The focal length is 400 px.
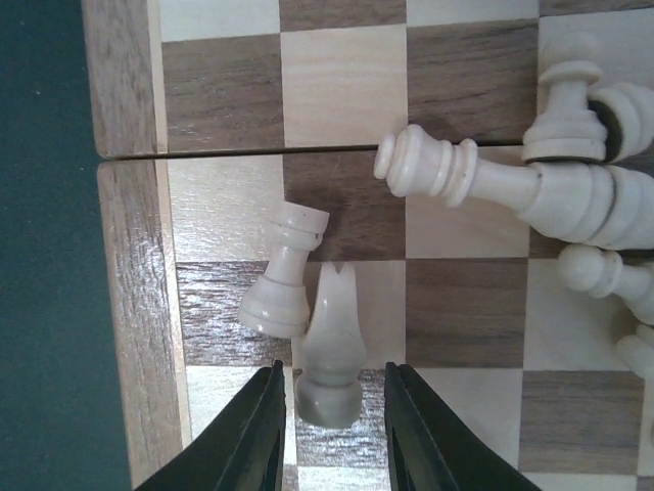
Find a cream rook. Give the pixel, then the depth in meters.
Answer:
[287, 268], 0.094 meters

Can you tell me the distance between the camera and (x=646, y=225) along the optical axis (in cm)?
8.1

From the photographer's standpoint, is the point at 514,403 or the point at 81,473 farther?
the point at 81,473

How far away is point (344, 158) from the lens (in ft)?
0.329

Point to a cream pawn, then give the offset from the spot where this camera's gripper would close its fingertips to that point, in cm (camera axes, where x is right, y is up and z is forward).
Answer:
(567, 102), offset (4.9, 6.4, -1.1)

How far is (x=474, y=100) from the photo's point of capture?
9.6cm

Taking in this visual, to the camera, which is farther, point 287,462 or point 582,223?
point 287,462

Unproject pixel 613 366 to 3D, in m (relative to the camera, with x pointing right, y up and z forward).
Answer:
(0.075, -0.031, 0.102)

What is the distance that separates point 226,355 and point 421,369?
5.3 centimetres

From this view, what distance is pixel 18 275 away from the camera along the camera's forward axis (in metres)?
0.139

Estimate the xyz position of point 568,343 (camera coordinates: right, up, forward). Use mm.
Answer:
(63, -25, 102)

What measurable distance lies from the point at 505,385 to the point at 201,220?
92 millimetres

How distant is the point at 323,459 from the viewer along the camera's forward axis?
113 millimetres

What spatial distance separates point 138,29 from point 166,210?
4.6 centimetres

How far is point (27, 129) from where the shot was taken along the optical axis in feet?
0.434

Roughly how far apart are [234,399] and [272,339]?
0.121 ft

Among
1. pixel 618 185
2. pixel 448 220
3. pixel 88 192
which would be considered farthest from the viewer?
pixel 88 192

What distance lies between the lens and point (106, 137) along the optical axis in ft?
0.345

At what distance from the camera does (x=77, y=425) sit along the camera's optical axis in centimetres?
14.5
